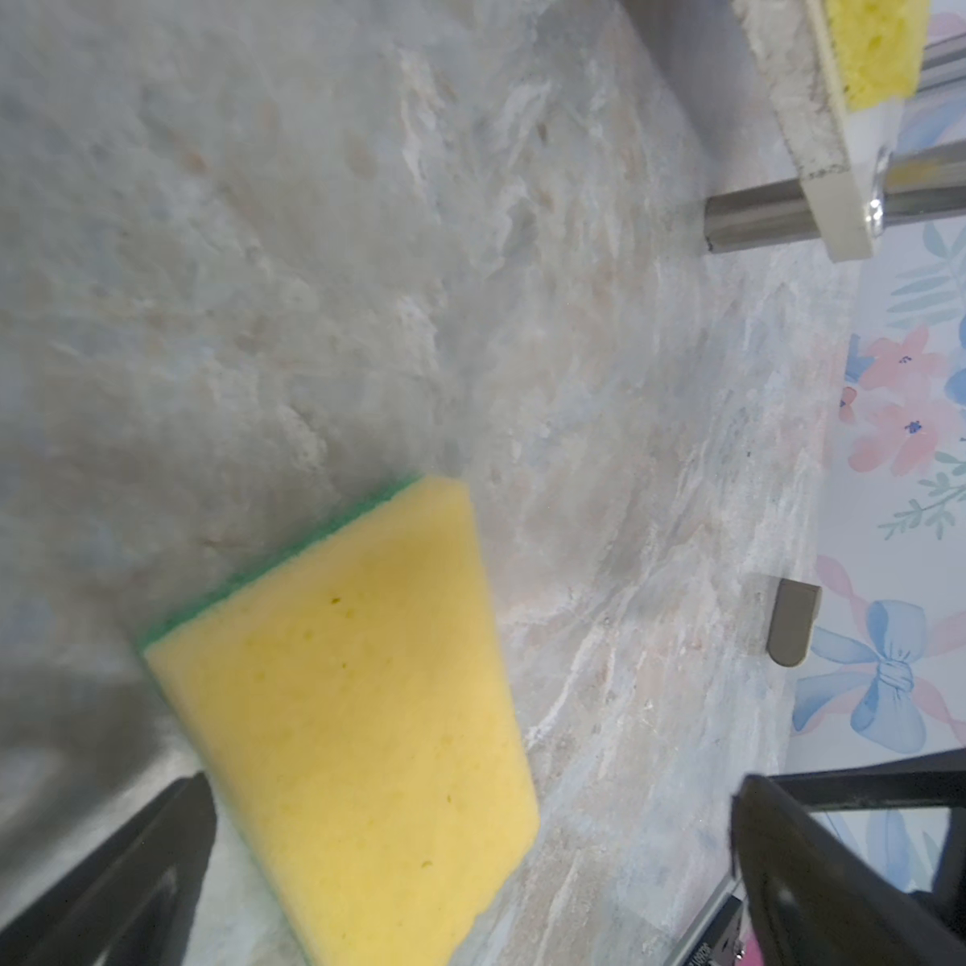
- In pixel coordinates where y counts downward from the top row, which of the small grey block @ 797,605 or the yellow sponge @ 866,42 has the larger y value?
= the small grey block
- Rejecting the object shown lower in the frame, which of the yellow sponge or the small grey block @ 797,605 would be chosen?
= the yellow sponge
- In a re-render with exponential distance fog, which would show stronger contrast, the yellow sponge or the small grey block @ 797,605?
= the yellow sponge
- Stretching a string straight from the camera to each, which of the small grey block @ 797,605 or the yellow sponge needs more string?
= the small grey block
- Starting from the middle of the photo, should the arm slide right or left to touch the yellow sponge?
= right
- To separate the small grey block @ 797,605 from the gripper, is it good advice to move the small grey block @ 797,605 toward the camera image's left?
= no
